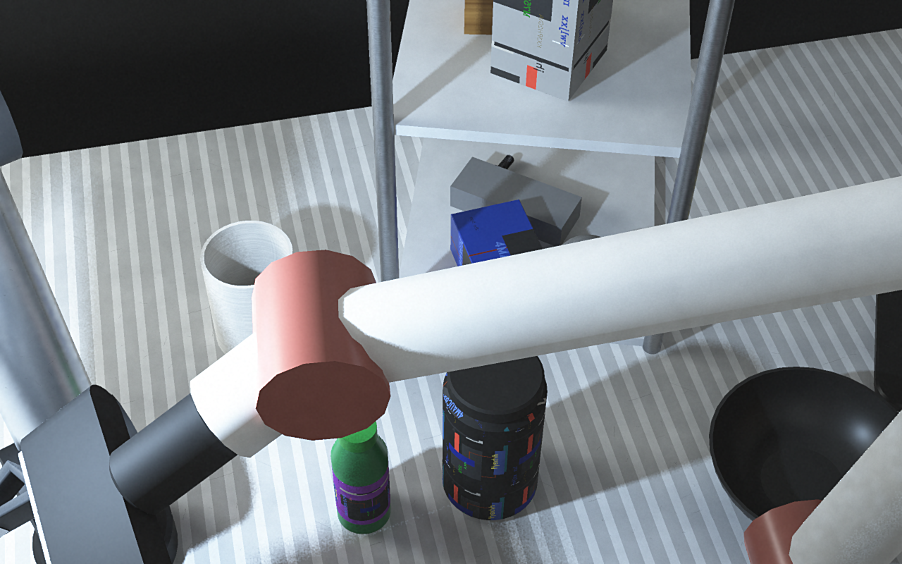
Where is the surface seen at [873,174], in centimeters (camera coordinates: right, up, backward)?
(43.5, 11.1, -133.0)

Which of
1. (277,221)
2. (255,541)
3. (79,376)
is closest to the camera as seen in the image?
(79,376)

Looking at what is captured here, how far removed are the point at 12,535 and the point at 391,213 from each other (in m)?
0.404

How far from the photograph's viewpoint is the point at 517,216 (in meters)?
1.203

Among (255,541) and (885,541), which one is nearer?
(885,541)

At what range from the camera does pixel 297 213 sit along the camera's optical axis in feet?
4.222

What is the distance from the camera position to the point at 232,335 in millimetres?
1136

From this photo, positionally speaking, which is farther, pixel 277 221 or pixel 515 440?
pixel 277 221

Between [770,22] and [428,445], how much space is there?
2.528 feet

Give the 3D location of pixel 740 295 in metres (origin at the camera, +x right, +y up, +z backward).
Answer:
(0.143, -0.007, -0.639)

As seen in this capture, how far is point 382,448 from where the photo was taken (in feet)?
3.262

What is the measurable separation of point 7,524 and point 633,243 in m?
0.415

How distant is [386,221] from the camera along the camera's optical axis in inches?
42.55

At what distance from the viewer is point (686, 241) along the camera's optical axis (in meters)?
0.646

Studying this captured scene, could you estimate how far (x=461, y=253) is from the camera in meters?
1.196

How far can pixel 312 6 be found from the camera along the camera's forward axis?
1.405m

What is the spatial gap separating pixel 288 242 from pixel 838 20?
0.837 metres
